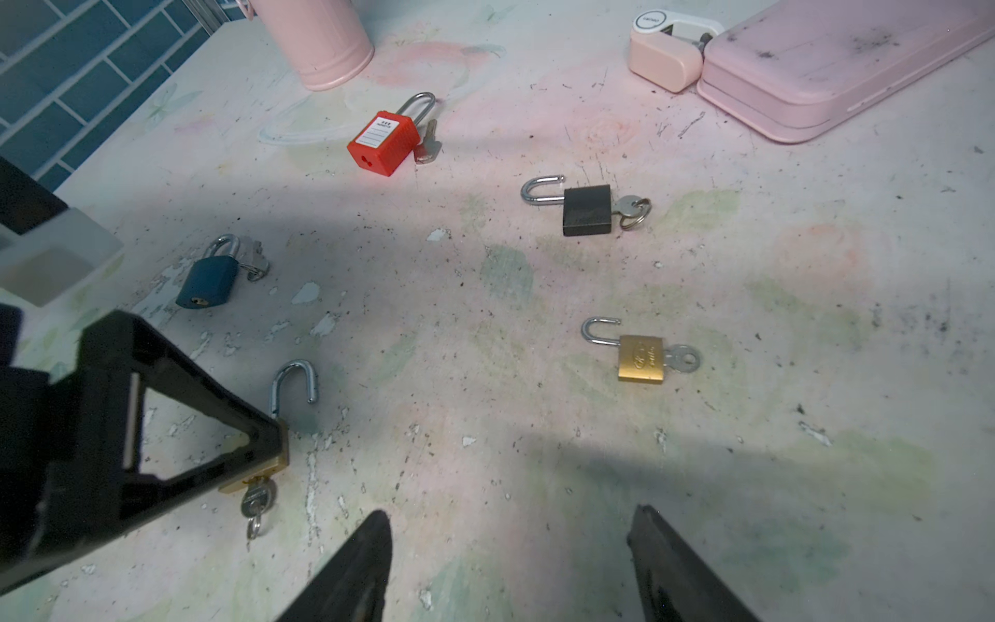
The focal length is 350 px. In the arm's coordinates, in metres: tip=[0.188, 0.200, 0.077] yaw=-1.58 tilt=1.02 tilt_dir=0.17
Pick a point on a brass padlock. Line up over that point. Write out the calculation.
Brass padlock: pixel (644, 357)
Going straight down, the gripper lands at: (544, 532)
Gap right in the picture: about 0.053 m
Gap up in the picture: about 0.066 m
Picture right, in the arm's axes = (cos(yaw), sin(yaw)) = (cos(-1.58), sin(-1.58)) = (-0.009, -1.000)
Picture up, in the arm's axes = (-sin(yaw), cos(yaw)) = (1.000, -0.009)
Move = gap right * picture right + gap up * picture up = 0.053 * (-0.009, -1.000) + 0.066 * (1.000, -0.009) = (0.066, -0.054) m
Target = tip + move = (0.188, 0.200) + (0.066, -0.054) = (0.254, 0.146) m
Length of the move = sqrt(0.066^2 + (-0.054)^2) = 0.085 m
Already lined up (within 0.02 m)? 0.085 >= 0.02, so no
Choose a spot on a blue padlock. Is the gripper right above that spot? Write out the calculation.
Blue padlock: pixel (212, 275)
Going straight down, the gripper lands at: (544, 532)
Gap right in the picture: about -0.241 m
Gap up in the picture: about 0.161 m
Picture right, in the arm's axes = (cos(yaw), sin(yaw)) = (cos(-1.58), sin(-1.58)) = (-0.009, -1.000)
Picture up, in the arm's axes = (-sin(yaw), cos(yaw)) = (1.000, -0.009)
Move = gap right * picture right + gap up * picture up = -0.241 * (-0.009, -1.000) + 0.161 * (1.000, -0.009) = (0.163, 0.240) m
Target = tip + move = (0.188, 0.200) + (0.163, 0.240) = (0.351, 0.440) m
Length of the move = sqrt(0.163^2 + 0.240^2) = 0.290 m
Lined up (within 0.02 m)? 0.290 >= 0.02, so no
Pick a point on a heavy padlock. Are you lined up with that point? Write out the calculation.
Heavy padlock: pixel (388, 137)
Going straight down, the gripper lands at: (544, 532)
Gap right in the picture: about -0.105 m
Gap up in the picture: about 0.259 m
Picture right, in the arm's axes = (cos(yaw), sin(yaw)) = (cos(-1.58), sin(-1.58)) = (-0.009, -1.000)
Picture up, in the arm's axes = (-sin(yaw), cos(yaw)) = (1.000, -0.009)
Move = gap right * picture right + gap up * picture up = -0.105 * (-0.009, -1.000) + 0.259 * (1.000, -0.009) = (0.260, 0.103) m
Target = tip + move = (0.188, 0.200) + (0.260, 0.103) = (0.448, 0.303) m
Length of the move = sqrt(0.260^2 + 0.103^2) = 0.280 m
Lined up (within 0.02 m)? 0.280 >= 0.02, so no
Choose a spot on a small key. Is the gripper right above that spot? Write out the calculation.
Small key: pixel (426, 152)
Going straight down, the gripper lands at: (544, 532)
Gap right in the picture: about -0.081 m
Gap up in the picture: about 0.257 m
Picture right, in the arm's axes = (cos(yaw), sin(yaw)) = (cos(-1.58), sin(-1.58)) = (-0.009, -1.000)
Picture up, in the arm's axes = (-sin(yaw), cos(yaw)) = (1.000, -0.009)
Move = gap right * picture right + gap up * picture up = -0.081 * (-0.009, -1.000) + 0.257 * (1.000, -0.009) = (0.258, 0.079) m
Target = tip + move = (0.188, 0.200) + (0.258, 0.079) = (0.446, 0.279) m
Length of the move = sqrt(0.258^2 + 0.079^2) = 0.270 m
Lined up (within 0.02 m)? 0.270 >= 0.02, so no
